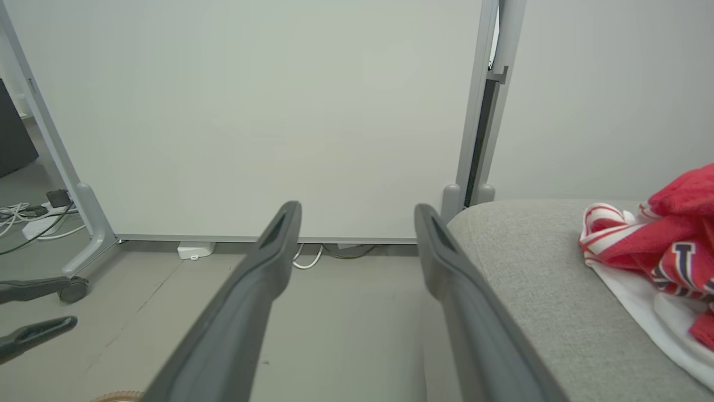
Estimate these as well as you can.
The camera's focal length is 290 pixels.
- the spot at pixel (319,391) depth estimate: 51.8 cm
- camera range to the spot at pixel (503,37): 52.7 cm
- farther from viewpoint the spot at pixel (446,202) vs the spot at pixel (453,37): The spot at pixel (446,202)
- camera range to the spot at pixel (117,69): 59.1 cm
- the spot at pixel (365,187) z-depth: 69.8 cm
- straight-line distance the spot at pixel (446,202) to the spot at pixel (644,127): 44.1 cm
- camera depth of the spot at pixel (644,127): 57.6 cm
